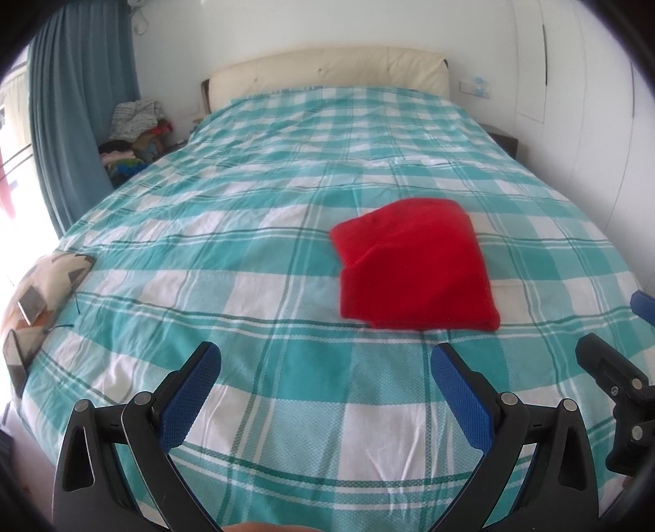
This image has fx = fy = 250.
> Estimate depth: the spot at pixel (320, 393). Use metres. No need to be exact. Use a full sentence.
In this image, the depth of the spot at pixel (320, 393) is roughly 0.23 m.
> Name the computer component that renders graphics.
The GPU, or graphics processing unit
> Which is the closer of the two, the spot at pixel (250, 256) or the folded red cloth seen at (414, 266)? Use a full sentence.
Between the spot at pixel (250, 256) and the folded red cloth seen at (414, 266), the one more in the foreground is the folded red cloth seen at (414, 266).
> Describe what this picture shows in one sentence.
Black grippers with blue pads reach over a bed with a teal and white checked cover, on which a red cloth lies, in a room with a blue curtain and white walls.
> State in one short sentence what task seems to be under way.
The grippers seem to be folding or placing a cloth.
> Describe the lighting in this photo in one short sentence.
Bright daylight comes in from the left, leaving the window area overexposed.
